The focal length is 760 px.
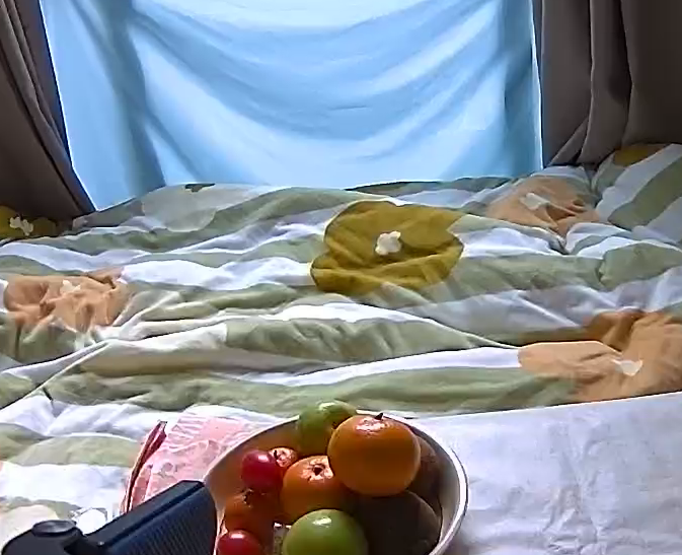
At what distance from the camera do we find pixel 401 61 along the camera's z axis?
5.593 ft

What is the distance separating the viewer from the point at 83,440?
99.8 cm

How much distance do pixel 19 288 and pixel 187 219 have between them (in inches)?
15.36

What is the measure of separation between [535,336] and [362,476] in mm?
624

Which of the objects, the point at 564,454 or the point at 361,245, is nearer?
the point at 564,454

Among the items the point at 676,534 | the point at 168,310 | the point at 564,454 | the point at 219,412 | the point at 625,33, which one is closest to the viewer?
the point at 676,534

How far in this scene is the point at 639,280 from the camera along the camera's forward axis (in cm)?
107.2

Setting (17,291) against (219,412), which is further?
(17,291)

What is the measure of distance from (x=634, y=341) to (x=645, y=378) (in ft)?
0.33

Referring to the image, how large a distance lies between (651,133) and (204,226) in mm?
906

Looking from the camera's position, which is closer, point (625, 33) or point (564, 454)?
point (564, 454)

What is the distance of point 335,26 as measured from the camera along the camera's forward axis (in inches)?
66.17

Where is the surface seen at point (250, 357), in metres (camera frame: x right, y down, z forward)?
(-0.131, 0.114, 1.083)

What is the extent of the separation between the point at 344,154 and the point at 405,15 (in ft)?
1.18

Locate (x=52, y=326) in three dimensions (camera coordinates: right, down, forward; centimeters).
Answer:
(-48.7, 7.6, 120.5)

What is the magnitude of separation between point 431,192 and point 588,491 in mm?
1071

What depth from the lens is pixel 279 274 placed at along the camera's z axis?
4.167 feet

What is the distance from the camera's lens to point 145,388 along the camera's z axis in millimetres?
1078

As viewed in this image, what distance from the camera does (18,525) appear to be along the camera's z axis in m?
0.84

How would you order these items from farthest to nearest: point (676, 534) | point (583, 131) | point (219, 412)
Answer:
point (583, 131) > point (219, 412) > point (676, 534)

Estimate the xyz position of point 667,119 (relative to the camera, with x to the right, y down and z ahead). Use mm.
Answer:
(646, -327, 1398)

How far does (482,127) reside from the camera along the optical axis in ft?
5.75

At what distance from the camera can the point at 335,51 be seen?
1.71 m
